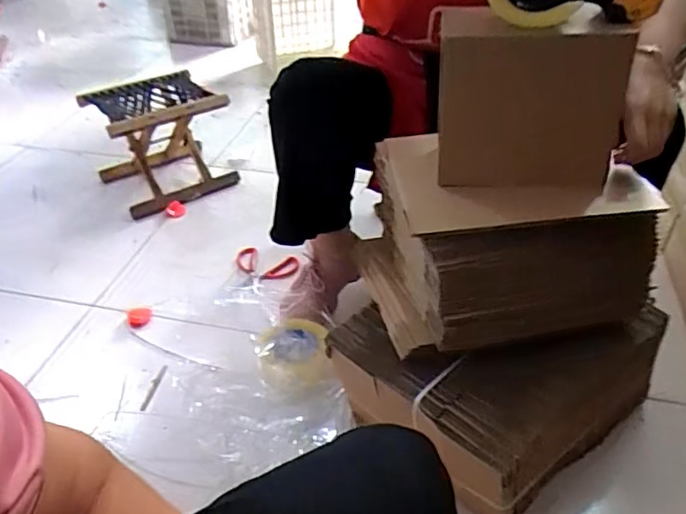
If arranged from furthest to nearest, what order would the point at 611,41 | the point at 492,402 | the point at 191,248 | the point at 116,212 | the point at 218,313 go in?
the point at 116,212 > the point at 191,248 > the point at 218,313 > the point at 492,402 > the point at 611,41

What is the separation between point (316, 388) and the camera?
100.6 centimetres

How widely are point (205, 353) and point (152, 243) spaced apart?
454 mm

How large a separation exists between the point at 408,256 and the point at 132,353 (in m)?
0.638

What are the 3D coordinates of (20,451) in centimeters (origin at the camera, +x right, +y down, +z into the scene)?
(-14.9, 8.9, 26.9)

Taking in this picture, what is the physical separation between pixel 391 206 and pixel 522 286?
238 mm

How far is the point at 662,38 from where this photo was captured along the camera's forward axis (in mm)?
800

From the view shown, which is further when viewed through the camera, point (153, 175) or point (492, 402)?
point (153, 175)

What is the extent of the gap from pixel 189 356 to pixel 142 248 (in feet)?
1.489

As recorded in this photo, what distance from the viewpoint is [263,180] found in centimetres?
159.0

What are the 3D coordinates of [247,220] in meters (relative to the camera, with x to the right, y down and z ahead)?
(-0.224, -0.085, 1.377)

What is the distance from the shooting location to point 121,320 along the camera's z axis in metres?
1.211

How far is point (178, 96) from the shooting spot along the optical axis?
5.307 ft

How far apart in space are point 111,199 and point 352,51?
2.765ft

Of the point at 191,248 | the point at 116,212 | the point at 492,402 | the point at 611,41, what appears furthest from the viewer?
the point at 116,212

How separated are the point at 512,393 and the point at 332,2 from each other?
2.008m

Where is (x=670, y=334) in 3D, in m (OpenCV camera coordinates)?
(0.547, 0.130, 0.983)

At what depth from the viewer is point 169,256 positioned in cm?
138.2

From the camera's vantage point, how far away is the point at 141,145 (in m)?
1.598

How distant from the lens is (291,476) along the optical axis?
1.532 feet

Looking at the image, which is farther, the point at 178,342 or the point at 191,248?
the point at 191,248

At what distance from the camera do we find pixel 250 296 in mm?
1069
